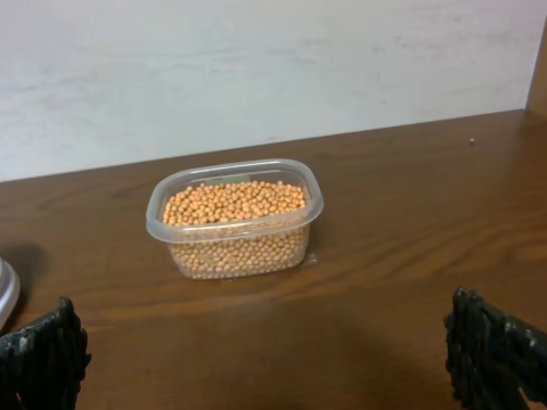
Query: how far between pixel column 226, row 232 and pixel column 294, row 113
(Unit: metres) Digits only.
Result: 0.359
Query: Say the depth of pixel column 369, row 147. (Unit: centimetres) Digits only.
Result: 58.5
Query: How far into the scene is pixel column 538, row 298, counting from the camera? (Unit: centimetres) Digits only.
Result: 30.8
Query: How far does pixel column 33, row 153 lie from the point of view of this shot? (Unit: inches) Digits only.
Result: 22.2
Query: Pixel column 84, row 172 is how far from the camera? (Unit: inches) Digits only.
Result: 23.1
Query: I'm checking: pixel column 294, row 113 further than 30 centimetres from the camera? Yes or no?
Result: Yes
